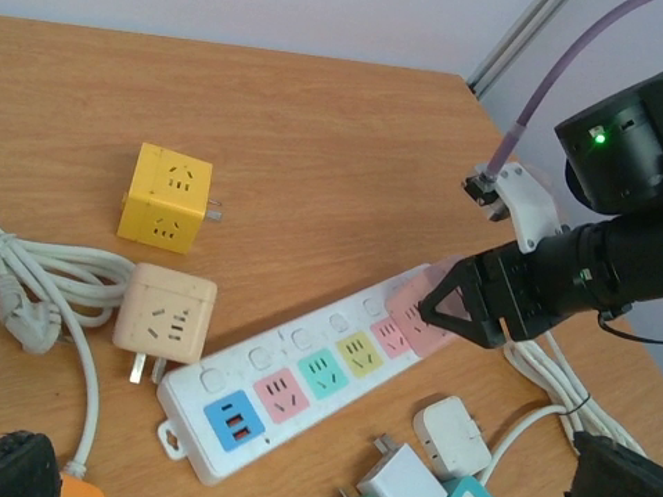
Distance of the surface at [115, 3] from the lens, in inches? ~21.8 inches
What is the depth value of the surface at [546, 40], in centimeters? ~84.2 centimeters
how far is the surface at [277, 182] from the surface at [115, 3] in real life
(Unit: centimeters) ~24.8 centimeters
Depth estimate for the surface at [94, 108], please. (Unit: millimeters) ~498 millimeters
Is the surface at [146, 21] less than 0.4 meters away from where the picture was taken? No
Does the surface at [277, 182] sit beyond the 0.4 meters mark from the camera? Yes
